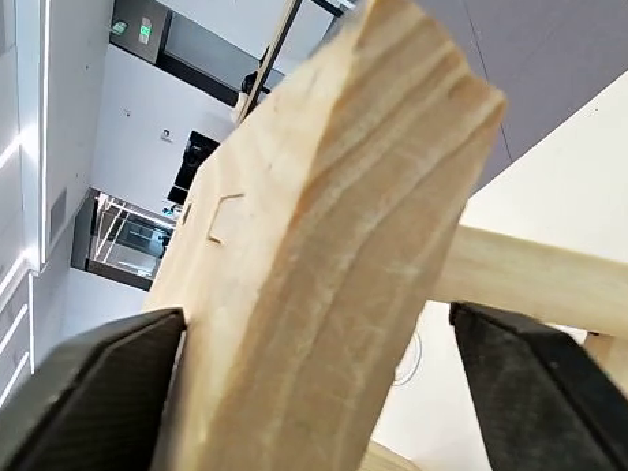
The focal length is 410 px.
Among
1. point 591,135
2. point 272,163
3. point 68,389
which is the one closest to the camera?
point 68,389

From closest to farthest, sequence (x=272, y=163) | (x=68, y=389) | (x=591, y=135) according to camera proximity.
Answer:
(x=68, y=389) → (x=272, y=163) → (x=591, y=135)

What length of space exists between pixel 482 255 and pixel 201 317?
0.235 feet

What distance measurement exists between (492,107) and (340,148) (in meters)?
0.032

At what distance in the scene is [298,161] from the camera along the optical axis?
80mm

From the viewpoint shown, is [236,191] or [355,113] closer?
[355,113]

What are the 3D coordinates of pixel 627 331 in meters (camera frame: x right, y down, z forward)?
(0.087, 0.026, 0.110)

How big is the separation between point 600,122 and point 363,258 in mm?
308

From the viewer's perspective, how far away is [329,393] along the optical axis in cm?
7.0

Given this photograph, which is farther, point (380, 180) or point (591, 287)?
point (591, 287)

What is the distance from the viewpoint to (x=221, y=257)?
0.096m

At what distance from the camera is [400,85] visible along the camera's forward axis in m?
0.078

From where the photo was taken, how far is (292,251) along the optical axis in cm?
7.1

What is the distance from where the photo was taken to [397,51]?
78mm

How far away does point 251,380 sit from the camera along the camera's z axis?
0.068 m

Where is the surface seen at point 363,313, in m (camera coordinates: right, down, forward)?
(0.009, 0.014, 0.073)

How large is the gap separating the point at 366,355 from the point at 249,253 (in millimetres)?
30

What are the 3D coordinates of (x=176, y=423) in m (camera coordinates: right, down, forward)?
(-0.026, 0.036, 0.077)

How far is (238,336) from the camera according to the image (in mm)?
71

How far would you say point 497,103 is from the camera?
0.271 ft

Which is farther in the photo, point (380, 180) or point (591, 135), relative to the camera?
point (591, 135)
